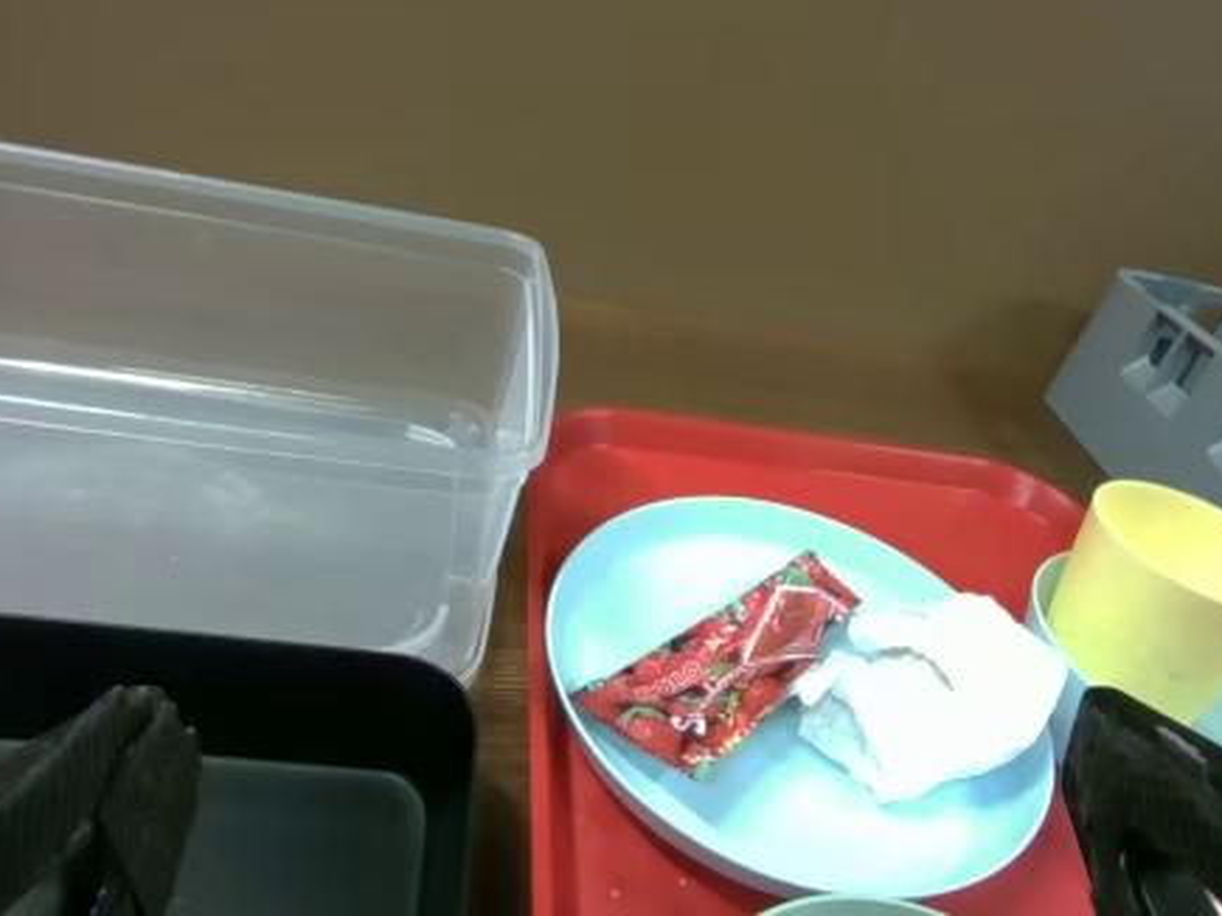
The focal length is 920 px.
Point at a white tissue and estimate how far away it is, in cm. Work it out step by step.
Position in the image: (925, 703)
Edges: (859, 779), (1001, 609)
Apparent size = √((1001 - 859)² + (779 - 609)²) = 222 px
Real size ≈ 7.8 cm
Distance from the camera = focal length · real size / apparent size = 920 · 7.8 / 222 = 32.3 cm
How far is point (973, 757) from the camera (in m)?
0.302
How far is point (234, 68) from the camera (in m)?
0.531
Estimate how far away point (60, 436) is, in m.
0.259
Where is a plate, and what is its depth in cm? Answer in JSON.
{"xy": [776, 821], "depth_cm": 29.0}
